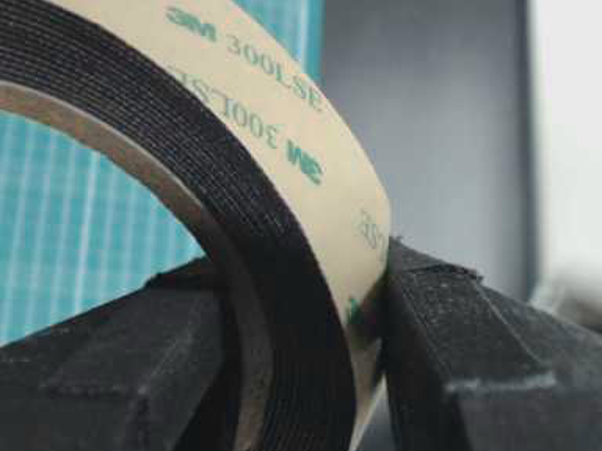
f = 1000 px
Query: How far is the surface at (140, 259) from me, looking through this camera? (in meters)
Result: The camera is 0.468 m from the surface at (140, 259).
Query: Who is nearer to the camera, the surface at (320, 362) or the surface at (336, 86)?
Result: The surface at (320, 362) is nearer.
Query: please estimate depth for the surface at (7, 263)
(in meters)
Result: Roughly 0.452 m from the viewpoint.
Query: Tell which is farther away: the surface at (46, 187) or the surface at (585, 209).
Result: The surface at (585, 209) is the more distant one.
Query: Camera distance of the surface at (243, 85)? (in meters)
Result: I'd estimate 0.126 m.
